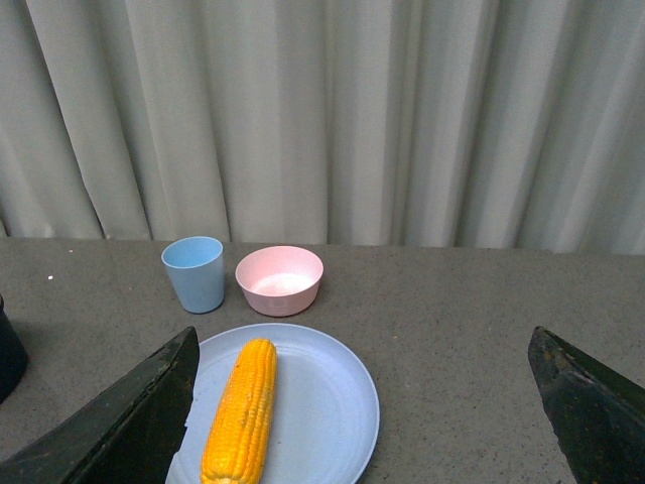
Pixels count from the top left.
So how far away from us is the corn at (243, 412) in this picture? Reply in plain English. Around 348 millimetres.
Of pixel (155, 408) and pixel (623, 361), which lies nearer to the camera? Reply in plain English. Pixel (155, 408), by the look of it.
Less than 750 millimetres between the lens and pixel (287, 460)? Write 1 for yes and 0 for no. 1
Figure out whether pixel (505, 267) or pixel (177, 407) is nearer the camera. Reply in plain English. It's pixel (177, 407).
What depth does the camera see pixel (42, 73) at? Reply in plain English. Maybe 580 millimetres.
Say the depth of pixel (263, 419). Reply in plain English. Roughly 355 millimetres from the viewpoint.
